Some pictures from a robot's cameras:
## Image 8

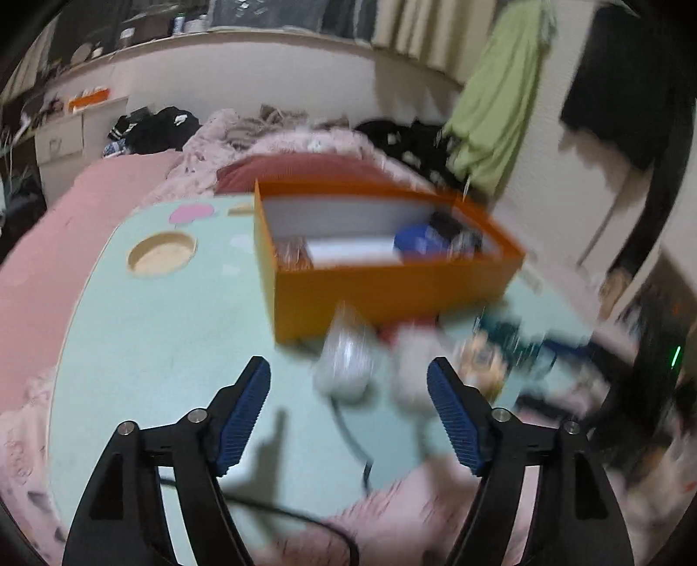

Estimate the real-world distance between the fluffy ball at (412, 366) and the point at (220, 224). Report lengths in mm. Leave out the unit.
245
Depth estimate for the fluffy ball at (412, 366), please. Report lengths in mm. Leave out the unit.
153
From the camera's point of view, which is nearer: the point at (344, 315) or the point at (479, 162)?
point at (344, 315)
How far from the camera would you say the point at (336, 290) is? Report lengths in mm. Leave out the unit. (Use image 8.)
153
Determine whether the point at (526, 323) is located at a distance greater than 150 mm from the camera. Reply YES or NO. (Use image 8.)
YES
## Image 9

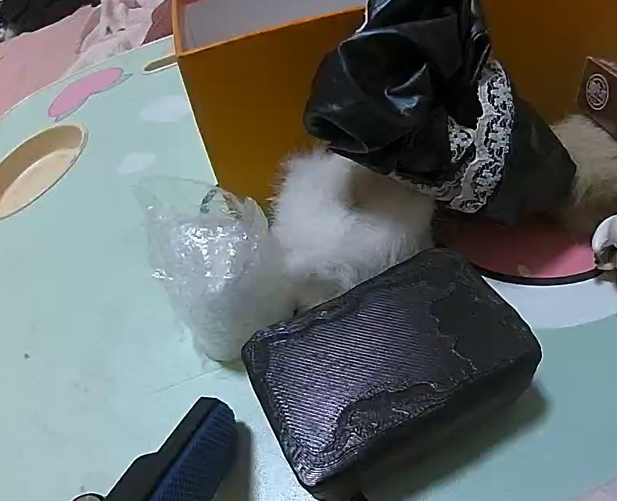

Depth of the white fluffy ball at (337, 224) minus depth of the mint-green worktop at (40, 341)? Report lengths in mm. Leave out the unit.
-28
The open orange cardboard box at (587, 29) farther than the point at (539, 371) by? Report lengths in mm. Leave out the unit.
30
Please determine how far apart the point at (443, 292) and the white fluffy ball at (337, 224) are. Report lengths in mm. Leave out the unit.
36
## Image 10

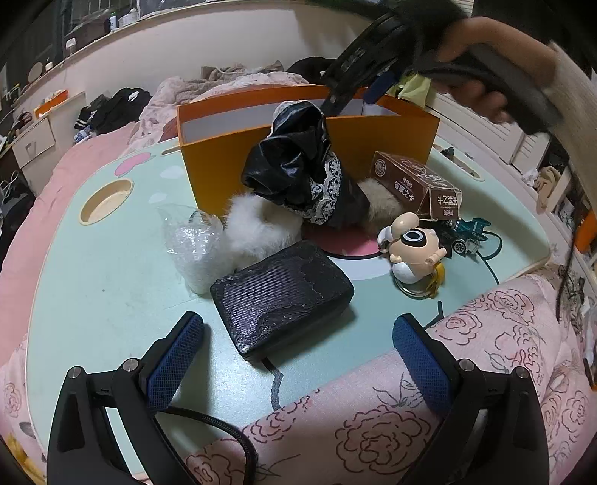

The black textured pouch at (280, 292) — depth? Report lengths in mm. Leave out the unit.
100
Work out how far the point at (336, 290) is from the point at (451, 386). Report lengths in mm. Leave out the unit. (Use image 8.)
87
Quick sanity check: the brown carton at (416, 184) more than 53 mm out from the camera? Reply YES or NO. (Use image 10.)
YES
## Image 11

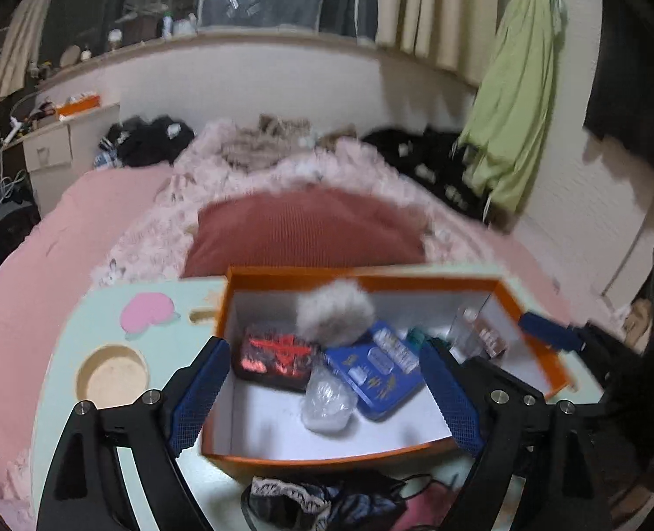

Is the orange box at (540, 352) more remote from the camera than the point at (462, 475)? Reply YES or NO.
YES
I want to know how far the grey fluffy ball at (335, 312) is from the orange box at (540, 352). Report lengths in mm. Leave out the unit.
175
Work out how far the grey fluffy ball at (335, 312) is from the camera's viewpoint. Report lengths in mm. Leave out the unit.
178
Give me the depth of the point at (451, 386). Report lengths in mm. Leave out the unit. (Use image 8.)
87
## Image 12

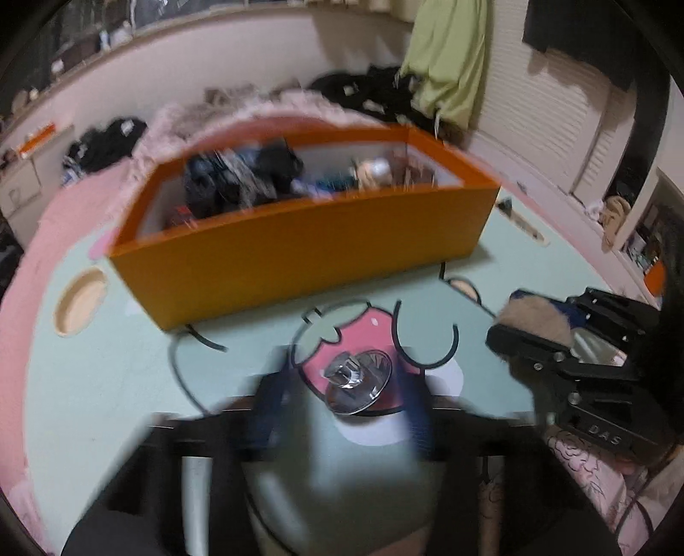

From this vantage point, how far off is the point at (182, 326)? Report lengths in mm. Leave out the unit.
149
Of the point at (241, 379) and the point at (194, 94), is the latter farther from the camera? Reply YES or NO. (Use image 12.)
YES
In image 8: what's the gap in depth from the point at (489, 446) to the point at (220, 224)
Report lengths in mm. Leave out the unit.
208
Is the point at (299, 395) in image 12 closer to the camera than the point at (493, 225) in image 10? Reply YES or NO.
YES
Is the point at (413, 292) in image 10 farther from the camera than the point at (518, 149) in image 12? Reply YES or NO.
NO
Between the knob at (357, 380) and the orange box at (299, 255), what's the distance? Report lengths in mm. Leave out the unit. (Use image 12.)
71
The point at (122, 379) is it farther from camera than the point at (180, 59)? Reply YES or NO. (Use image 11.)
NO
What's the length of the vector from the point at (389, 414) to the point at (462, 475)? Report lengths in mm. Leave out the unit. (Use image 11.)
78
